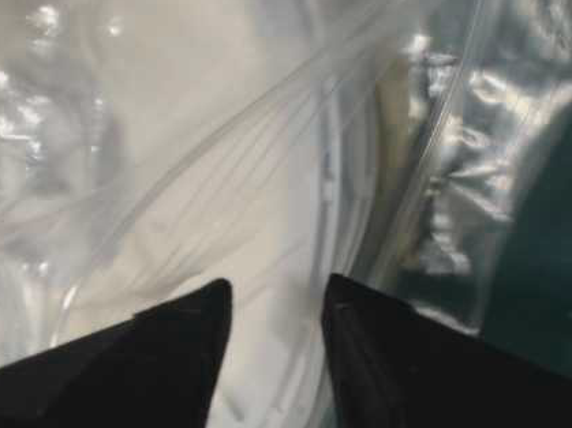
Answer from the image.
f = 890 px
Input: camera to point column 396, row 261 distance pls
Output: 15.8 cm
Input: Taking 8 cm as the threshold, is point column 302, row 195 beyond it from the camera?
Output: yes
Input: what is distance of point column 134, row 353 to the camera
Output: 12.6 cm
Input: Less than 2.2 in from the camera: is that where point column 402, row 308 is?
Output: no
